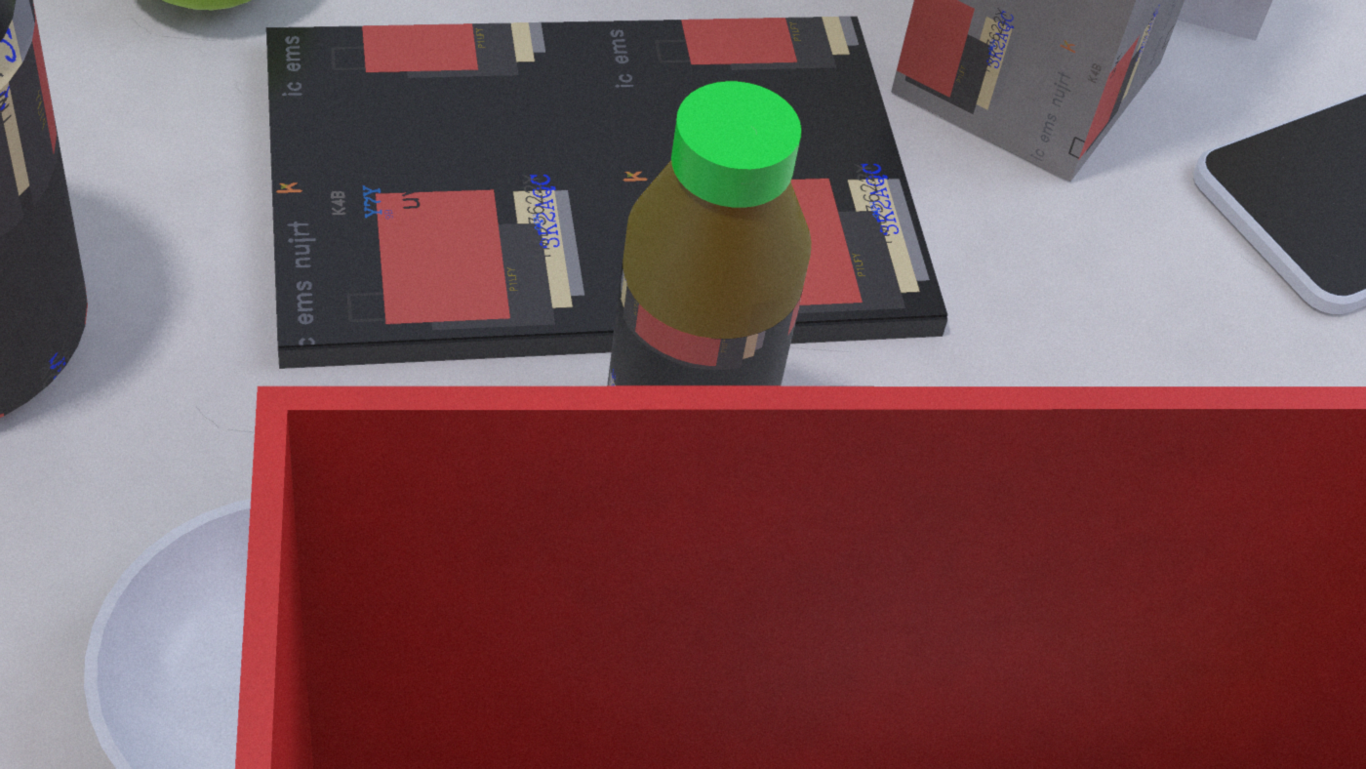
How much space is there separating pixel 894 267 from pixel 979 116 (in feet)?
0.259

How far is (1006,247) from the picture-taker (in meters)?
0.648

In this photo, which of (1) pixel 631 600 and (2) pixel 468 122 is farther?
(2) pixel 468 122

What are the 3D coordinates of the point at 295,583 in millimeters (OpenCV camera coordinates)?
(-62, 32, 324)

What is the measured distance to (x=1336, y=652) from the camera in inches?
15.23

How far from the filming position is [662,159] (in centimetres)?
64.4

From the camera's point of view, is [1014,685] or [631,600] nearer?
[631,600]

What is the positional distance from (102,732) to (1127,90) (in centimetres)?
39.1

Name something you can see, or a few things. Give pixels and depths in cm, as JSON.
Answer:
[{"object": "bottle", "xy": [715, 249], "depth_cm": 49.4}]

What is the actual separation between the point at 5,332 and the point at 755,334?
0.199 meters

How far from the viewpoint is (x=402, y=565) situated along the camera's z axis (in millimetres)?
337

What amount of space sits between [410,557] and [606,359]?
0.269 metres

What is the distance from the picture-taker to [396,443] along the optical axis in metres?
0.311

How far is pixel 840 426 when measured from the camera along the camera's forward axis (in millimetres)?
317

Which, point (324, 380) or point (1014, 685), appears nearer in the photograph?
point (1014, 685)

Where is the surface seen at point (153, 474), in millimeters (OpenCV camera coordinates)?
(-146, 25, 558)

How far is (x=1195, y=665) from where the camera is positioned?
15.20 inches

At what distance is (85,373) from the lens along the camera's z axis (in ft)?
1.895
